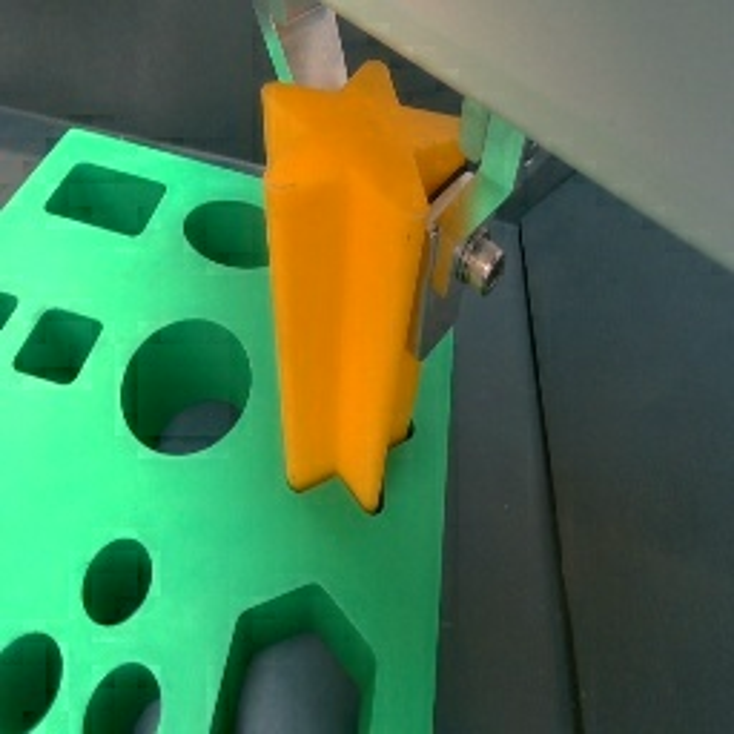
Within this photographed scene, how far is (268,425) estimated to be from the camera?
0.614 feet

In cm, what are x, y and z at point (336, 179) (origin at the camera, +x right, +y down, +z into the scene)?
(-0.5, -3.2, 10.2)

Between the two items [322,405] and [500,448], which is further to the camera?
[500,448]

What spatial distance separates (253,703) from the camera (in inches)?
6.57

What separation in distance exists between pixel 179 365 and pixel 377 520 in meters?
0.116

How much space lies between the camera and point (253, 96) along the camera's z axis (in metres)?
0.312

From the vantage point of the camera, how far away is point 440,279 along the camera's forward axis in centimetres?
11.3

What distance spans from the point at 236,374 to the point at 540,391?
0.585 ft

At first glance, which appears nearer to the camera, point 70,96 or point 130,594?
point 130,594

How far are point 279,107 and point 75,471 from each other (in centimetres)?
12.7

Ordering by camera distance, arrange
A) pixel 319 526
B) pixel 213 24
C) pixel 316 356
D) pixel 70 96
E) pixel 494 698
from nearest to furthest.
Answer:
pixel 316 356
pixel 319 526
pixel 494 698
pixel 213 24
pixel 70 96

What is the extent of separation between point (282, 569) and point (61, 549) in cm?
7.5

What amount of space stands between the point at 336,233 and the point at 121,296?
0.479 ft

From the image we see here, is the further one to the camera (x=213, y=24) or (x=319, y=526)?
(x=213, y=24)

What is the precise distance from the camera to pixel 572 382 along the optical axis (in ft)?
0.843

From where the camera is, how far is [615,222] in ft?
0.909

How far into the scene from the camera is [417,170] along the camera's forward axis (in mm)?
106

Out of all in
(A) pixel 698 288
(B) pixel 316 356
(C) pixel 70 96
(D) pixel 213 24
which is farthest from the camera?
(C) pixel 70 96

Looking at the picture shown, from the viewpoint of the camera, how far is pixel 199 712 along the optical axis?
136 mm

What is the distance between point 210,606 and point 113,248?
0.147 meters

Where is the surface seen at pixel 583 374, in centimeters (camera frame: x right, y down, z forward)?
(12.8, 0.3, 25.4)

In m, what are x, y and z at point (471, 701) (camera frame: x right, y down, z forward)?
(0.049, 0.109, 0.193)

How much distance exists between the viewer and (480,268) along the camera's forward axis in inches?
4.26
